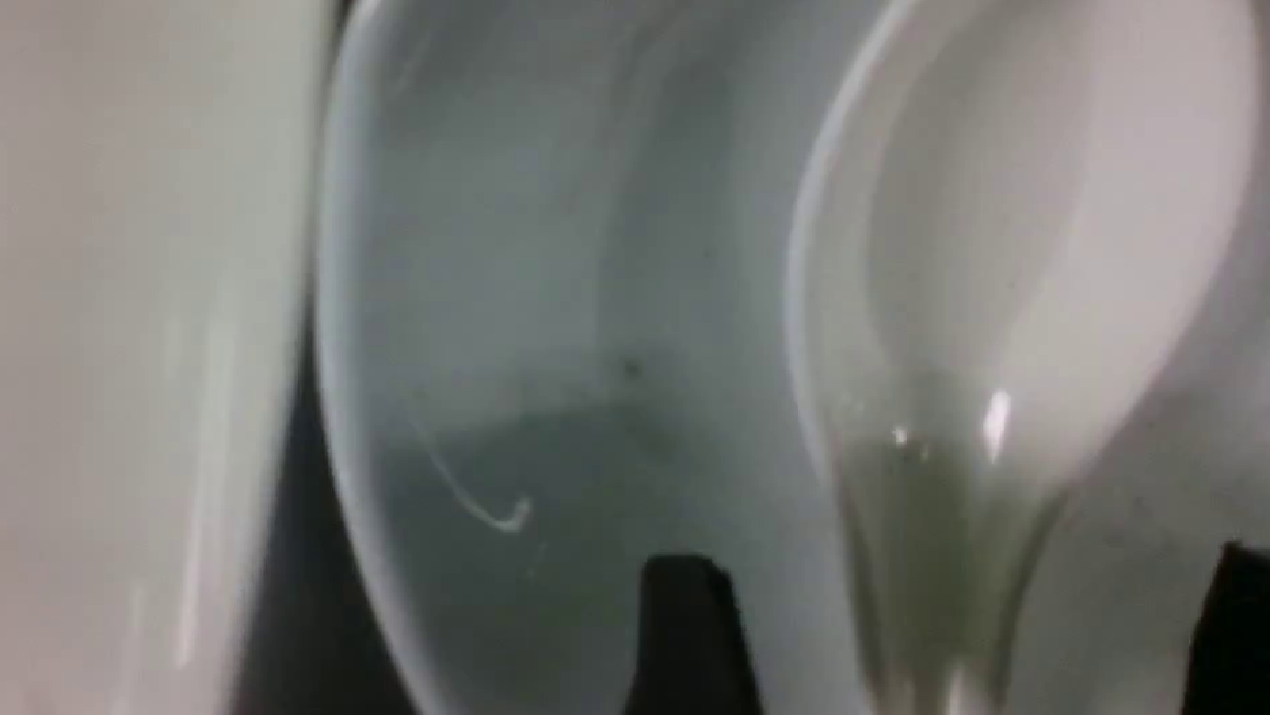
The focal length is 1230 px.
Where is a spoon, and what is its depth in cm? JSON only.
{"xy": [1021, 198], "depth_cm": 12.7}
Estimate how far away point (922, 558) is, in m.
0.14
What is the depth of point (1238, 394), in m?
0.13
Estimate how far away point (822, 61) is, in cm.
12.1
